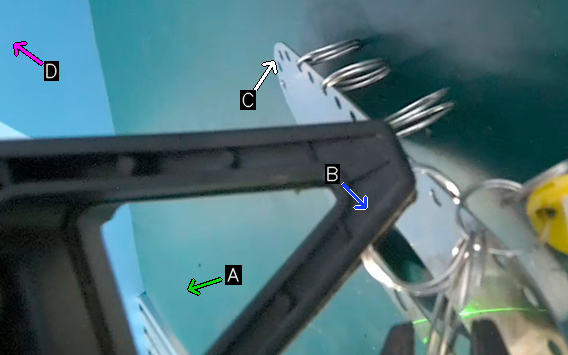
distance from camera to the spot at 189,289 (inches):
19.1
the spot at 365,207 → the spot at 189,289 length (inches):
16.1
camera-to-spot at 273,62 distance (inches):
9.0
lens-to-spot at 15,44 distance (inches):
22.7
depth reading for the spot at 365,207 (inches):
3.6
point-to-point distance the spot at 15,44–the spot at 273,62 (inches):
17.3
